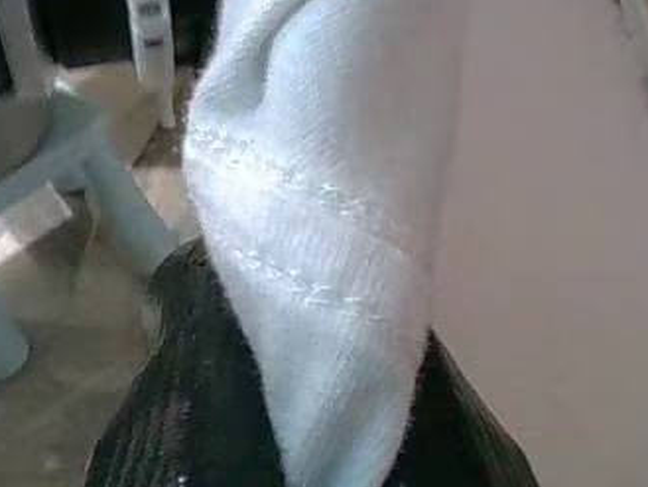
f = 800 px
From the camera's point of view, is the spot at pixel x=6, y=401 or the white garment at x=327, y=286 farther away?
spot at pixel x=6, y=401
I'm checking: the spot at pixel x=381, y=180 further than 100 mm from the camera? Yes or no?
no
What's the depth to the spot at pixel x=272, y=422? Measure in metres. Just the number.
0.061
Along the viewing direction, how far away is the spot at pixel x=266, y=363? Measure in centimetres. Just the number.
6.2
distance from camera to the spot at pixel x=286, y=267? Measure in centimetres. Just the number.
6.1
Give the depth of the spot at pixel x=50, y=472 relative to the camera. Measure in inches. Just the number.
36.7
